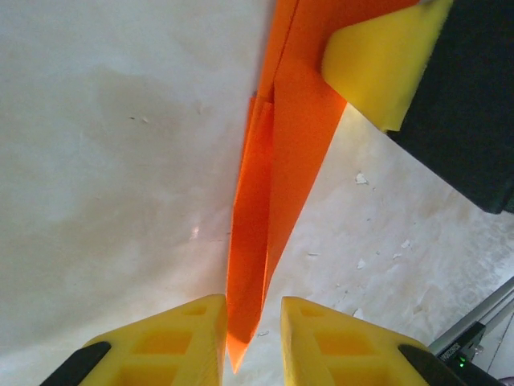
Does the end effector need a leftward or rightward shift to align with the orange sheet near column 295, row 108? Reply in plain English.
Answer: My answer: right.
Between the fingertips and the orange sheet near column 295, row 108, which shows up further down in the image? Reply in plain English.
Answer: The fingertips are further down in the image.
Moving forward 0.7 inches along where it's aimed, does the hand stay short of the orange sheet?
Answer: Yes
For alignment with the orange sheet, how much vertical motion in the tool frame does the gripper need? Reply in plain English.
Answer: 2 inches up.
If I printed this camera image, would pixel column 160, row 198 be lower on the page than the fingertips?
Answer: No.
